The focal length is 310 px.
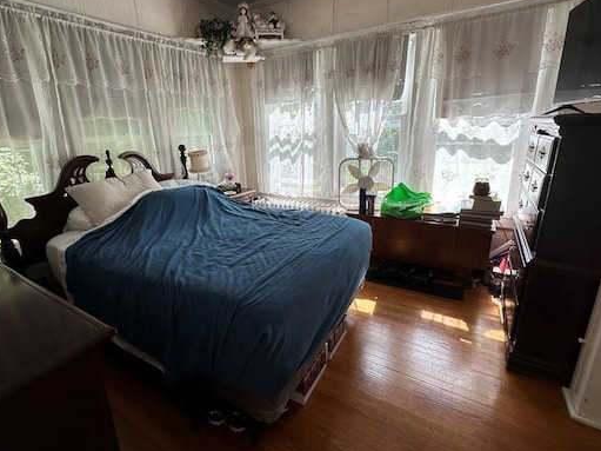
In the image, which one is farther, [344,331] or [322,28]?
[322,28]

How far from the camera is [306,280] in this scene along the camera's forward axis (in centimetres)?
141

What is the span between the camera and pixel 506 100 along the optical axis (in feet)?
8.09

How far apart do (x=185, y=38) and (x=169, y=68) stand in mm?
343

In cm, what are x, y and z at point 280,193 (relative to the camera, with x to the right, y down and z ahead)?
(-26, -38, 360)

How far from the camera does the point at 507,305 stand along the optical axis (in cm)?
220

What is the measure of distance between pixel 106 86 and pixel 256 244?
70.5 inches

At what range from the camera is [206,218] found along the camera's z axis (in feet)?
7.28

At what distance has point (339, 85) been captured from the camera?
9.69 feet

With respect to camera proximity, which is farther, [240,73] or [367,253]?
[240,73]

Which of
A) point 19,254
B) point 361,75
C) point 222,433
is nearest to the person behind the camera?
point 222,433

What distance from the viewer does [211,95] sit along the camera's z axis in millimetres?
3120

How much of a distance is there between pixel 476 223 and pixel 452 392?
1351mm

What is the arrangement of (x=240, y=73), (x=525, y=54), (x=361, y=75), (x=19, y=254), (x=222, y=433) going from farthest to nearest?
1. (x=240, y=73)
2. (x=361, y=75)
3. (x=525, y=54)
4. (x=19, y=254)
5. (x=222, y=433)

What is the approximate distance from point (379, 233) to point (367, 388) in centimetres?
145

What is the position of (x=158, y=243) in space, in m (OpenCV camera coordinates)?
(-0.87, 0.10, 1.81)

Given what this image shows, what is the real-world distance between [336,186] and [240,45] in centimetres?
170

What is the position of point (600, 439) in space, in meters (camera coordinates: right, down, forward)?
(1.28, 0.91, 1.50)

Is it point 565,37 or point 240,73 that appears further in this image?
point 240,73

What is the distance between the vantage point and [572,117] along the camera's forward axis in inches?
54.9

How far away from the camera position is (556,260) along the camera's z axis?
158cm

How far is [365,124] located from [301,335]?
7.43ft

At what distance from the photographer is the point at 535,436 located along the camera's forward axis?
1501mm
